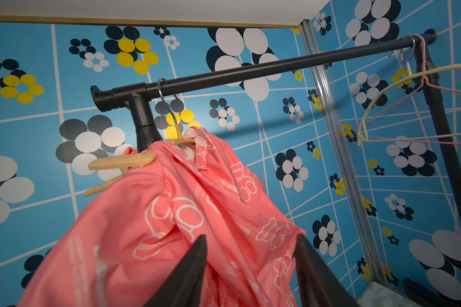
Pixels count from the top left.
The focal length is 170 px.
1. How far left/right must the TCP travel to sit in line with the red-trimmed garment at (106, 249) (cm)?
For the red-trimmed garment at (106, 249): 9.3 centimetres to the left.
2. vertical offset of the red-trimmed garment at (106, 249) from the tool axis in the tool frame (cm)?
For the arm to point straight at the red-trimmed garment at (106, 249), its up/down shift in the gripper frame is 2.0 centimetres down.
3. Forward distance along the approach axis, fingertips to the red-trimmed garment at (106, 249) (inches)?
It's 0.4 inches.
